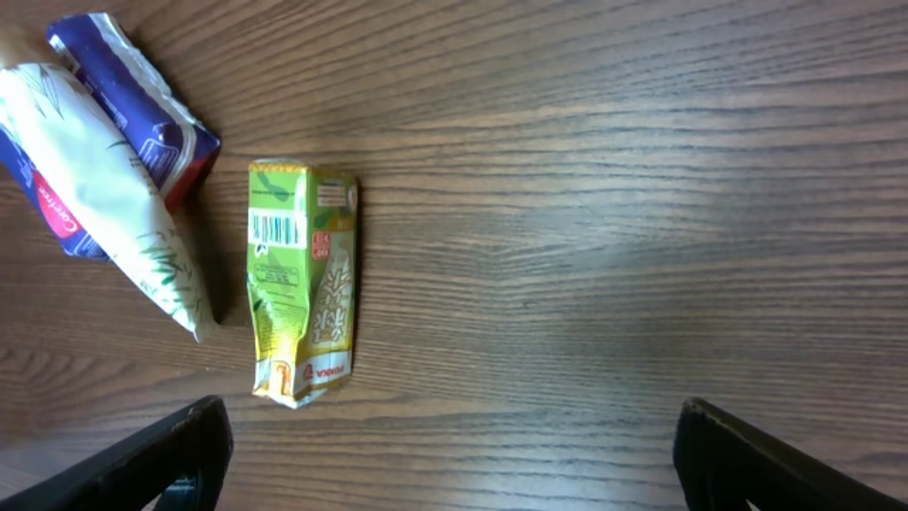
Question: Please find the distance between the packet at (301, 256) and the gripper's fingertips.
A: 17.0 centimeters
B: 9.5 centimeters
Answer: A

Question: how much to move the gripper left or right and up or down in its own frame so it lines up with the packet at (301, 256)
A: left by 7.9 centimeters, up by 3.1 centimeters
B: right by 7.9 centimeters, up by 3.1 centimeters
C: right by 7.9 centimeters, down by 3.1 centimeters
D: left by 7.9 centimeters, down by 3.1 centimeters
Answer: D

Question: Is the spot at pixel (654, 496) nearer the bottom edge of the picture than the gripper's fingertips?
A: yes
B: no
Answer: A

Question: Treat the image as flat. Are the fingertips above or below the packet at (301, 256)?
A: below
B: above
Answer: A

